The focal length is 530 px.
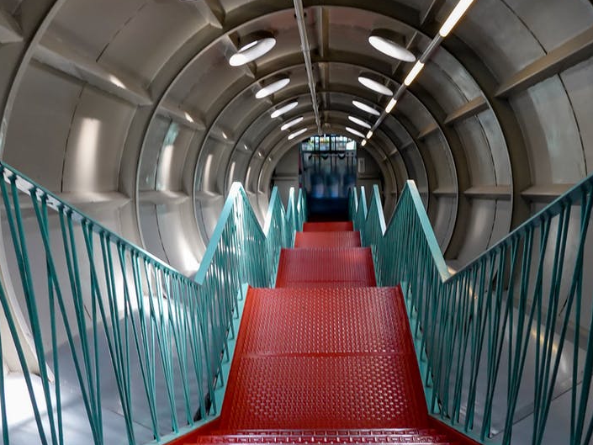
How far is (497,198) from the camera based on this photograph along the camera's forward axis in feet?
26.8

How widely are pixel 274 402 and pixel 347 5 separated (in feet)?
15.3

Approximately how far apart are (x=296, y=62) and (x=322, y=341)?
6431 mm

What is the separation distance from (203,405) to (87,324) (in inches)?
115

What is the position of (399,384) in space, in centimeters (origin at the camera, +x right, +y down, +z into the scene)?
(74, 116, 382)

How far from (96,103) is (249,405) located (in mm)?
3738

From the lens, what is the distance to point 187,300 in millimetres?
3505

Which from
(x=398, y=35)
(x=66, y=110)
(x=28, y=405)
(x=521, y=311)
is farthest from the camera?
(x=398, y=35)

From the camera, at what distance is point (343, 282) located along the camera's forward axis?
23.2 feet

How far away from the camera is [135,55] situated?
19.4 ft

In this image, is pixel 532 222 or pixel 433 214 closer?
pixel 532 222

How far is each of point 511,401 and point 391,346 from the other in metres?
2.02

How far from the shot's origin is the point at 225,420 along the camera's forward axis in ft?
11.8

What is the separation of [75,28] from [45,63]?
42 centimetres

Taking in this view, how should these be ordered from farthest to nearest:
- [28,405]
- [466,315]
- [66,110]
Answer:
[66,110] → [28,405] → [466,315]

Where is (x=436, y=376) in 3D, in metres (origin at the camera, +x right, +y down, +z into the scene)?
(0.94, 1.03, 3.56)

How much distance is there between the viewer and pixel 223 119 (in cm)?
1159

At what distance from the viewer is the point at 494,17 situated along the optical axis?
18.1 ft

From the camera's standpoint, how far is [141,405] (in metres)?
4.23

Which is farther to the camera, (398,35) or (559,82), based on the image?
(398,35)

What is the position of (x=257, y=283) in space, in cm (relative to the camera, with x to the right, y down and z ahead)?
(-45, 71, 627)

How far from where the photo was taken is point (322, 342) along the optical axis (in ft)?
14.6

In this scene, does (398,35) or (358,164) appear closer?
(398,35)
